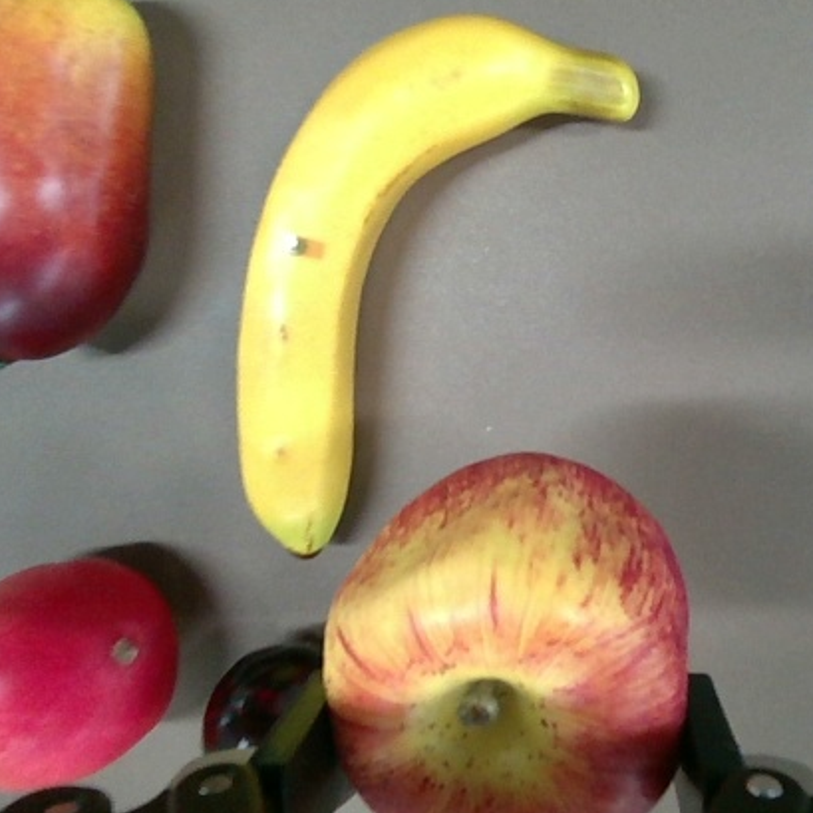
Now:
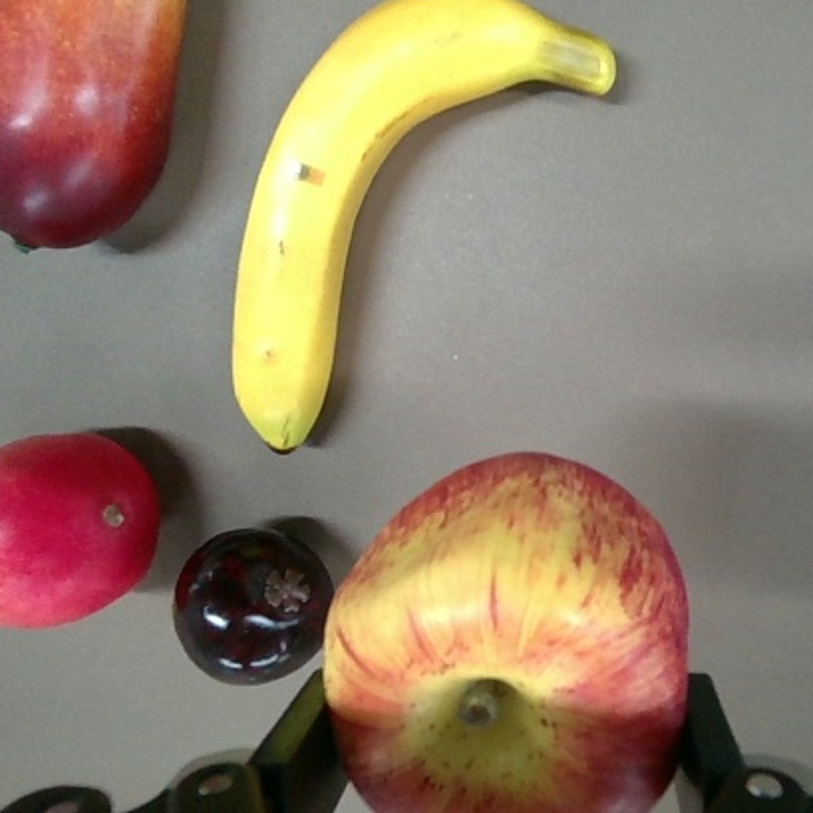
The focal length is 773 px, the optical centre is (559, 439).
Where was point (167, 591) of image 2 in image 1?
[194, 727]
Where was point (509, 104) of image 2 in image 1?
[522, 143]
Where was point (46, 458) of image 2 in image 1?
[44, 596]
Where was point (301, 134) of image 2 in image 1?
[293, 203]
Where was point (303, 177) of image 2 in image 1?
[300, 252]
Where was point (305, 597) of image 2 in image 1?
hidden
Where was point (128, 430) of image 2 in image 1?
[134, 547]
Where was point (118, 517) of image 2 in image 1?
[131, 652]
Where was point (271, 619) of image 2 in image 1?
hidden
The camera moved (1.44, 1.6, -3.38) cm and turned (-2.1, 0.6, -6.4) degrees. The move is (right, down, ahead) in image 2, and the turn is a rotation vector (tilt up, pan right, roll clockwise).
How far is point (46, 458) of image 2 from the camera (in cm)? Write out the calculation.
In image 1: (44, 596)
Lens distortion: small
Without the rotation = (44, 596) rotated by (2.1, -0.6, 6.4) degrees = (22, 509)
Parallax in y = 509 − 458 = 51 px
Pixels from centre = 509 − 439 = 70 px
Depth = (focal length × move down − pixels from centre × move ahead) ÷ parallax = (773 × 1.6 − 70 × (-3.38)) ÷ 51 = (1236.8 − (-236.6)) ÷ 51 = 1473.4 ÷ 51 = 28.9 cm
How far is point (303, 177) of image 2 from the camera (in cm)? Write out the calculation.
In image 1: (300, 252)
Lens distortion: small
Without the rotation = (300, 252) rotated by (2.1, -0.6, 6.4) degrees = (313, 192)
Parallax in y = 192 − 177 = 15 px
Pixels from centre = 192 − 439 = -247 px
Depth = (focal length × move down − pixels from centre × move ahead) ÷ parallax = (773 × 1.6 − (-247) × (-3.38)) ÷ 15 = (1236.8 − 834.86) ÷ 15 = 401.94 ÷ 15 = 26.8 cm
